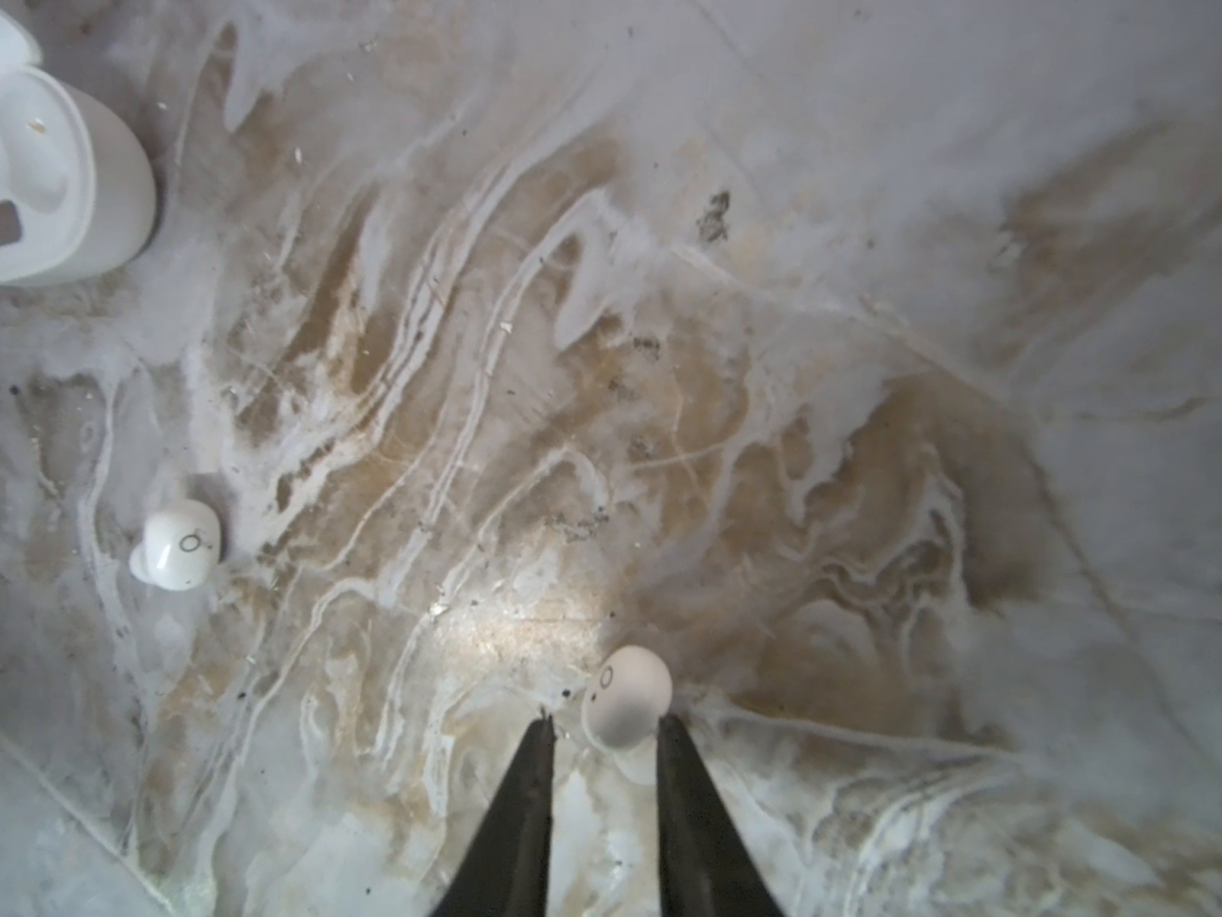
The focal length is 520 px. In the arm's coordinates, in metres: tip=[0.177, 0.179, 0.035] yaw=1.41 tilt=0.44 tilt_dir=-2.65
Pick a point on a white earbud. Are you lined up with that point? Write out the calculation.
White earbud: pixel (176, 555)
Going straight down, the gripper lands at: (618, 696)
Offset right in the picture ≈ -0.108 m
Offset up in the picture ≈ 0.023 m
Picture right, in the arm's axes = (cos(yaw), sin(yaw)) = (cos(1.41), sin(1.41)) = (0.160, 0.987)
Picture up, in the arm's axes = (-sin(yaw), cos(yaw)) = (-0.987, 0.160)
Move = offset right × picture right + offset up × picture up = -0.108 × (0.160, 0.987) + 0.023 × (-0.987, 0.160) = (-0.040, -0.103) m
New position = tip + move = (0.177, 0.179) + (-0.040, -0.103) = (0.137, 0.076) m
Distance to move = √((-0.040)² + (-0.103)²) = 0.110 m
Lined up (within 0.02 m)? 0.110 ≥ 0.02, so no
